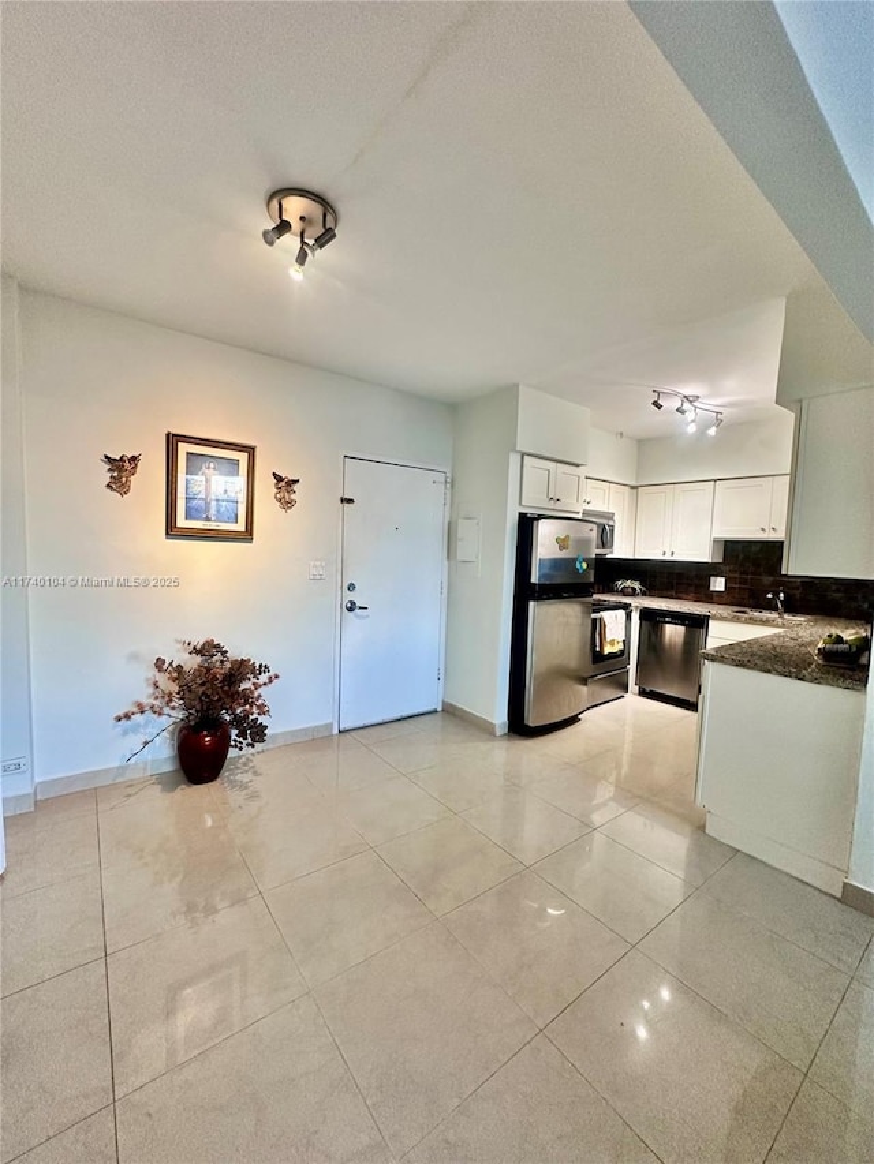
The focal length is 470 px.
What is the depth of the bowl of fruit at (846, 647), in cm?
216.6
